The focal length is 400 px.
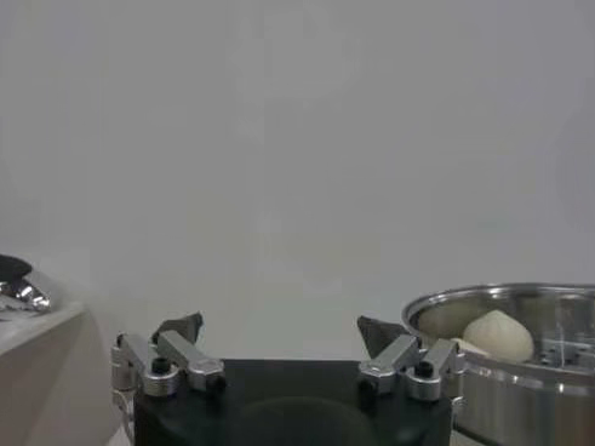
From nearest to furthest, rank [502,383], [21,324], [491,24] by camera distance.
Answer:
[502,383]
[21,324]
[491,24]

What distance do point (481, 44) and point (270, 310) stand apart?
57.3cm

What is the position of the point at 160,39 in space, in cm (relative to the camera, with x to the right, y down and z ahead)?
(-24.0, -32.1, 68.0)

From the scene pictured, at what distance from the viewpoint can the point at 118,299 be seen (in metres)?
0.709

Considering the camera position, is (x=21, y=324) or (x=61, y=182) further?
(x=61, y=182)

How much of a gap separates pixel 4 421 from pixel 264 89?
2.629 ft

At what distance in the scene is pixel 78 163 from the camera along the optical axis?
2.276 ft

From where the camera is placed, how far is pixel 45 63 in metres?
0.683

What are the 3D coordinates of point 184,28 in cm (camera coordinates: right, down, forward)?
(-19.7, -33.8, 67.8)

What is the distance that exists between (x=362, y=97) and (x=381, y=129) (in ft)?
0.202

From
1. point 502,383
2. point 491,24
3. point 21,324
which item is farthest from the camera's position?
point 491,24

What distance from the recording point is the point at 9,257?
65.0 centimetres

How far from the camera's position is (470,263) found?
705 millimetres

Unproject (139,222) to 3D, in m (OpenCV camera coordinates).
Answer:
(-0.285, -0.001, 0.700)

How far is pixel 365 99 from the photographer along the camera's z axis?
687 mm

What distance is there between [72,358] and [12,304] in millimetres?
162

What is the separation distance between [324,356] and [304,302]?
4.12 inches

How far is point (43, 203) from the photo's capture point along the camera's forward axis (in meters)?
0.699

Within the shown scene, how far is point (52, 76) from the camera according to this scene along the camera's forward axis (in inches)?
26.93

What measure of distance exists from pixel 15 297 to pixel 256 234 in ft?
1.363

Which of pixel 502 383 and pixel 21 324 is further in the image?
pixel 21 324

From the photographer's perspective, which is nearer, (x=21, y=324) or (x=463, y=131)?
(x=21, y=324)

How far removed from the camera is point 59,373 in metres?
0.718
